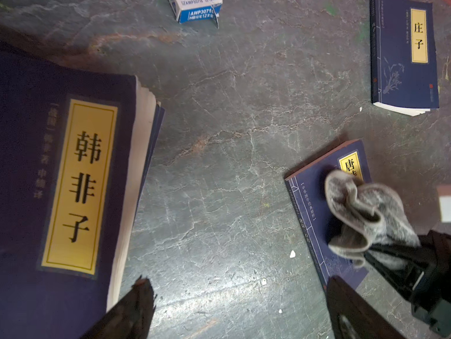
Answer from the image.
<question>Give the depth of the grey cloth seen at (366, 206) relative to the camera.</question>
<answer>235 mm</answer>
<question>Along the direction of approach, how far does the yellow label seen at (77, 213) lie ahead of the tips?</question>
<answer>32 mm</answer>
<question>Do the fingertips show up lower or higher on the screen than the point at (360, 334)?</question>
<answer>Higher</answer>
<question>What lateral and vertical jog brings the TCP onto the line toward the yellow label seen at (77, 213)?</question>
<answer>Left by 96 mm, up by 16 mm</answer>
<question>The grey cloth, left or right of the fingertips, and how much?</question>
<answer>Right by 150 mm</answer>
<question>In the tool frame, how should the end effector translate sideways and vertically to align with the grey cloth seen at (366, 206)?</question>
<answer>Right by 150 mm, down by 49 mm</answer>
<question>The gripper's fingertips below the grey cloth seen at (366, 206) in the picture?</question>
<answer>Yes</answer>
